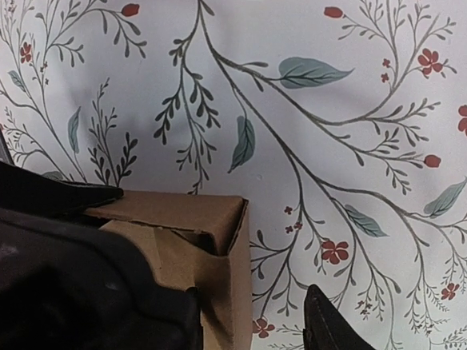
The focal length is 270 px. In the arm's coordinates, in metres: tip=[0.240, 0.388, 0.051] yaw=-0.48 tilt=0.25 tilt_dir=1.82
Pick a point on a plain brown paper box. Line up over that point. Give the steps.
Plain brown paper box: at (177, 229)
Spot straight below the gripper: (264, 239)
Offset right in the image ≈ -0.027 m
Offset up in the image ≈ 0.026 m
Image right, in the arm's axes = (cos(yaw), sin(yaw)) = (cos(-0.48), sin(-0.48)) = (0.887, -0.462)
Image up, in the arm's axes = (-sin(yaw), cos(yaw)) = (0.462, 0.887)
Move = offset right × image right + offset up × image up = -0.027 × (0.887, -0.462) + 0.026 × (0.462, 0.887) = (-0.012, 0.036) m
Target = tip + move = (0.240, 0.388) + (-0.012, 0.036) = (0.228, 0.424) m
Length of the move = √((-0.012)² + 0.036²) = 0.038 m
Lined up before the move (within 0.02 m)? 0.038 ≥ 0.02, so no
